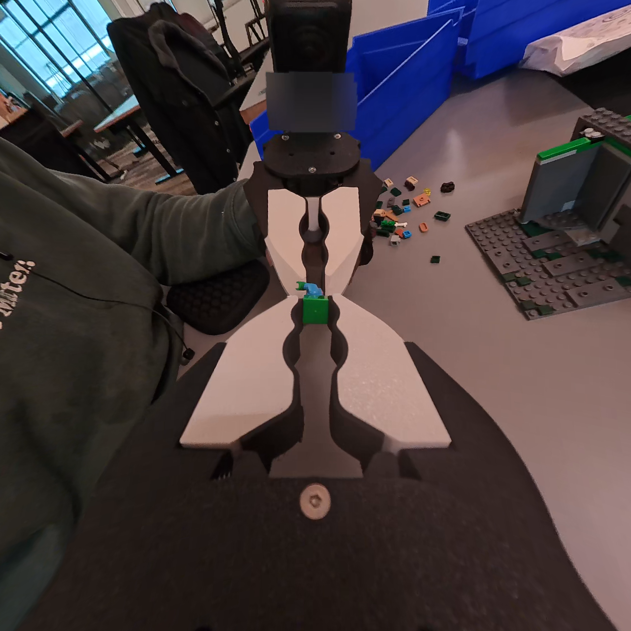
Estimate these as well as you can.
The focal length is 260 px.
Q1. Find the depth of pixel (330, 28).
A1. 5.5 inches

Q2. depth from camera for pixel (202, 123)
A2. 42.8 inches

Q3. Which is at less depth: pixel (359, 56) or pixel (184, 147)?
A3. Pixel (359, 56)

Q4. what is distance between pixel (359, 56) and pixel (184, 147)
A4. 35.9 inches

Q5. What's the distance from my viewpoint to pixel (51, 299)?
A5. 9.9 inches

Q6. Depth reading at pixel (39, 84)?
A6. 171.1 inches

Q7. What distance is pixel (358, 272) from the camera at?
A7. 12.4 inches

